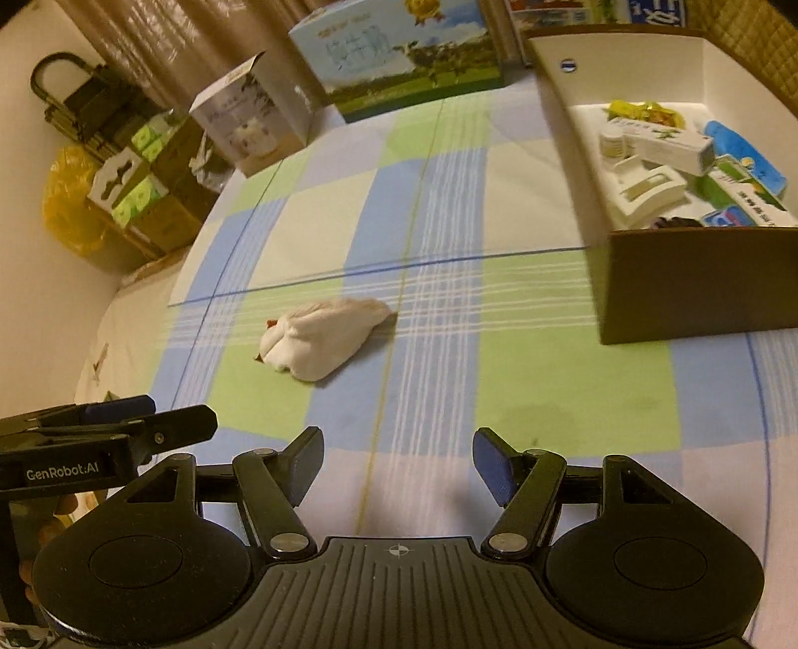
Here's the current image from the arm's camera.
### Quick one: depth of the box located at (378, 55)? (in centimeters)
Close to 43 cm.

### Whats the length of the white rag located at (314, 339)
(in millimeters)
Approximately 115 mm.

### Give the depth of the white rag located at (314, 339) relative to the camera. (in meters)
The camera is 0.29 m from the white rag located at (314, 339).

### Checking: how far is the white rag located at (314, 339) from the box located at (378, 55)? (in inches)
It's about 17 in.

